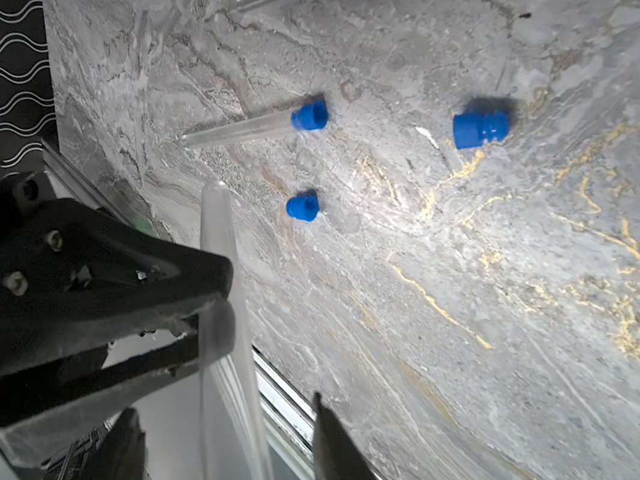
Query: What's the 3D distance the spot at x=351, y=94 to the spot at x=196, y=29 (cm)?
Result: 14.8 centimeters.
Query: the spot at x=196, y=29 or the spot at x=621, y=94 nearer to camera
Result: The spot at x=621, y=94.
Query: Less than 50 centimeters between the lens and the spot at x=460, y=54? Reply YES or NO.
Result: YES.
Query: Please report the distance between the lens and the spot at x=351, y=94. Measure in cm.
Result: 24.2 centimeters.
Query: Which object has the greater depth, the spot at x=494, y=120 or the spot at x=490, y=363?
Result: The spot at x=490, y=363.
